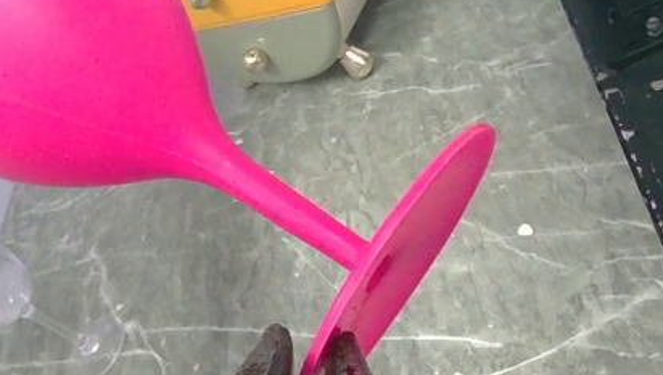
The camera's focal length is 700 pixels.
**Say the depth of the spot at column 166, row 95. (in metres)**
About 0.161 m

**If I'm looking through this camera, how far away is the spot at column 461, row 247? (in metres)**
About 0.465 m

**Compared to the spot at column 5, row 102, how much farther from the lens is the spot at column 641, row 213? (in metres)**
About 0.254 m

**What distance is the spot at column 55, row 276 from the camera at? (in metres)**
About 0.739 m

